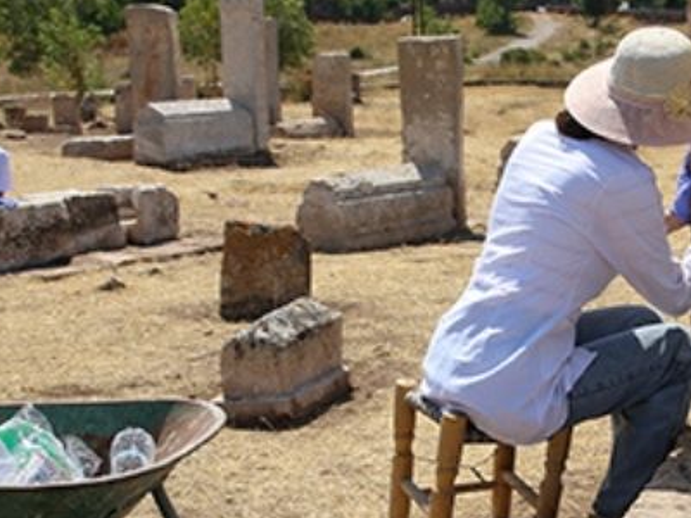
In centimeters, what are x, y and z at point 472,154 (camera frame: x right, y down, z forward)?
(144, -118, 1750)

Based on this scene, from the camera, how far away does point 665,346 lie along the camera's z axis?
14.7 ft

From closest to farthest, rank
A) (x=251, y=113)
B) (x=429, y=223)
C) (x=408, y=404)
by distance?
(x=408, y=404) → (x=429, y=223) → (x=251, y=113)

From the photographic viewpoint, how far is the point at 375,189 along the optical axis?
11.6 meters

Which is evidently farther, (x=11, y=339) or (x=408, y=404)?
(x=11, y=339)

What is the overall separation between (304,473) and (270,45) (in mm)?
14816

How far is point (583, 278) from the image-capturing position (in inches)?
175

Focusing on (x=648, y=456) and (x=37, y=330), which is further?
(x=37, y=330)

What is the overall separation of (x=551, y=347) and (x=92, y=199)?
7474 mm

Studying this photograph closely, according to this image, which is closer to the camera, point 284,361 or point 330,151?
point 284,361

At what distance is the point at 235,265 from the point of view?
901cm

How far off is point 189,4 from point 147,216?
16898 millimetres

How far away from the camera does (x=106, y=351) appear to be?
829 cm

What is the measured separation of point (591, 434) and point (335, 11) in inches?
2403

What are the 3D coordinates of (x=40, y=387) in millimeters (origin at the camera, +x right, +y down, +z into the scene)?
(-1443, 625, 7614)

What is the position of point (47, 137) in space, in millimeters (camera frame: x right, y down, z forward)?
(-3721, -1514, 20426)

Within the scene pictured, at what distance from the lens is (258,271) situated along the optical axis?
9005 mm

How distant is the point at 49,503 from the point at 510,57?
128 ft

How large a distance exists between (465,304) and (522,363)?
12.1 inches

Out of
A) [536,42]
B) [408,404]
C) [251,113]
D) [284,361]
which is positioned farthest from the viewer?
[536,42]

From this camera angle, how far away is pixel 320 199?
11.4 meters

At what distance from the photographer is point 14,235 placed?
35.3ft

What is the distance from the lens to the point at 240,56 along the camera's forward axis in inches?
691
